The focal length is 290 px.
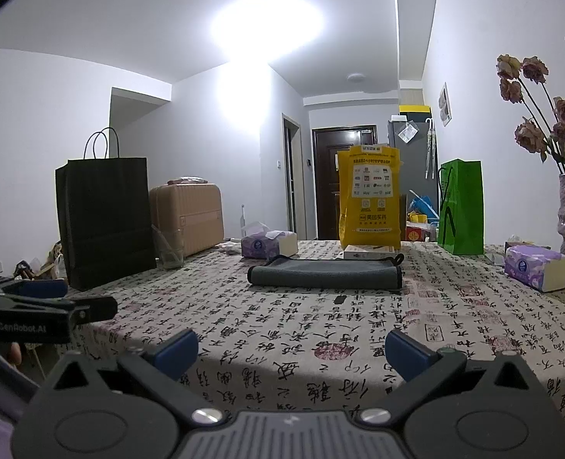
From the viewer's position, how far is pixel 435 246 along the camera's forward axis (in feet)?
2.727

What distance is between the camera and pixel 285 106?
13.276 feet

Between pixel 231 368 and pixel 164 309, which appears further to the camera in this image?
pixel 164 309

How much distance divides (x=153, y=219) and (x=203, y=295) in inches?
16.46

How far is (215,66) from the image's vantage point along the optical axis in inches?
130.64

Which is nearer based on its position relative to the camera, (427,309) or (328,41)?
(427,309)

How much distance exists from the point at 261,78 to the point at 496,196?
3047 millimetres

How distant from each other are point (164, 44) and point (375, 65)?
270.3 centimetres

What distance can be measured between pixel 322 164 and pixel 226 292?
15.829ft

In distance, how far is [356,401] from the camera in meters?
0.229

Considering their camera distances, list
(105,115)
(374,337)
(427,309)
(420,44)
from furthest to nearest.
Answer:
(105,115) → (420,44) → (427,309) → (374,337)

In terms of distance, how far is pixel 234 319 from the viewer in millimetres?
403

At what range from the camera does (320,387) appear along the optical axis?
0.245 m

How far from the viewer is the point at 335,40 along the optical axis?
278.6 centimetres

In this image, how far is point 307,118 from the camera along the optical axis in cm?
503.0

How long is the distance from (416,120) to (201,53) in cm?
269.8

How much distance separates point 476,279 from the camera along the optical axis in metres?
0.476

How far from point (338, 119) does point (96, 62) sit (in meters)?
4.018

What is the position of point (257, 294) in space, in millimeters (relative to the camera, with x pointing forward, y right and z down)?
(506, -46, 116)

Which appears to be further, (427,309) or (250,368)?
(427,309)

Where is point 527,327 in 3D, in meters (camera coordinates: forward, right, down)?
(0.264, 0.330, 0.119)

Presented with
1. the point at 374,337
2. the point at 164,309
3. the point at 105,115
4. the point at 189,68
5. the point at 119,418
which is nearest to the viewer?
the point at 119,418

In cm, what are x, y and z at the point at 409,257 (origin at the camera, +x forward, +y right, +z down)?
(69.6, 33.0, 6.8)
